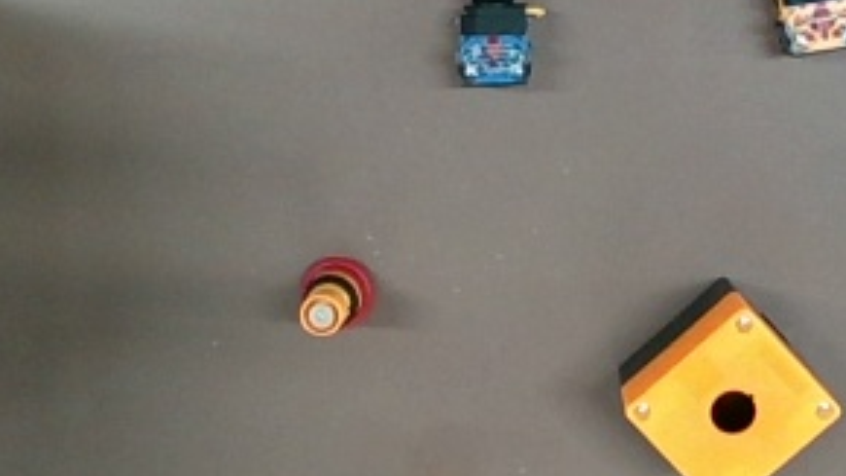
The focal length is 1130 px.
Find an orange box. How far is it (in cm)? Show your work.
Location: (724, 401)
Opposite edges: (663, 331), (783, 463)
Size in pixels = sqrt((783 - 663)^2 + (463 - 331)^2) = 178 px
Real size ≈ 8.5 cm
Depth = focal length * real size / size in pixels = 1130 * 8.5 / 178 = 54.0 cm
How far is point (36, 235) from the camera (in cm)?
60.0
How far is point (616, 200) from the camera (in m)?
0.588
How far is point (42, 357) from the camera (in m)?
0.610
